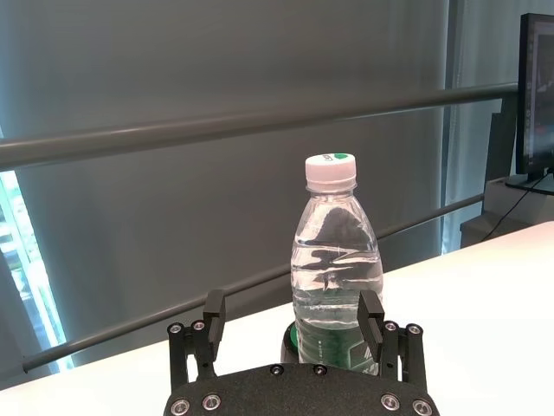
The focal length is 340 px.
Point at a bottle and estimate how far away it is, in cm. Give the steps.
Pixel: (335, 260)
Endpoints: (291, 263), (381, 263)
Apparent span = 381 - 291 = 90 px
Real span ≈ 6.0 cm
Depth = focal length · real span / apparent span = 340 · 6.0 / 90 = 22.7 cm
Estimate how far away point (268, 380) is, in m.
0.102
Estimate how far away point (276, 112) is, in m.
0.681
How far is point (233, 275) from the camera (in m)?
0.994
